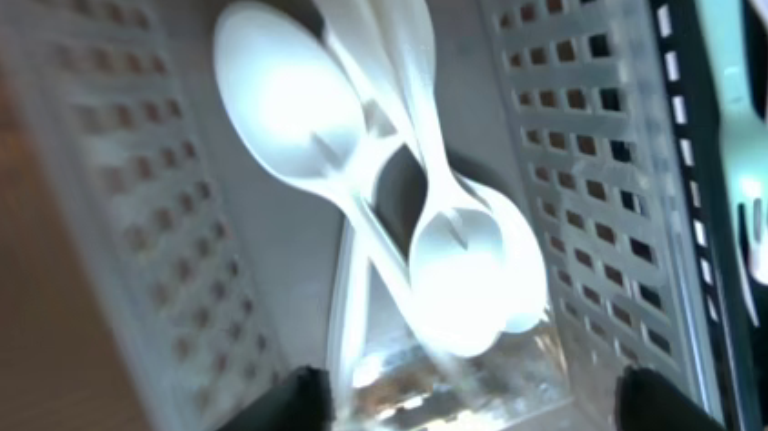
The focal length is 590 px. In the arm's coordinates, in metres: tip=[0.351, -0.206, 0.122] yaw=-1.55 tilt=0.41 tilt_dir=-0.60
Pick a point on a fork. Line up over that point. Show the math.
Fork: pixel (750, 150)
Where the gripper would land: (383, 249)
Offset right in the image ≈ 0.141 m
Offset up in the image ≈ 0.033 m
Image right, in the arm's axes = (cos(yaw), sin(yaw)) = (cos(-1.55), sin(-1.55)) = (0.021, -1.000)
Image up, in the arm's axes = (-sin(yaw), cos(yaw)) = (1.000, 0.021)
Move = offset right × image right + offset up × image up = 0.141 × (0.021, -1.000) + 0.033 × (1.000, 0.021) = (0.036, -0.140) m
Target = tip + move = (0.351, -0.206) + (0.036, -0.140) = (0.387, -0.346) m
Distance to move = √(0.036² + (-0.140)²) = 0.145 m
Lined up already (within 0.02 m)? 0.145 ≥ 0.02, so no
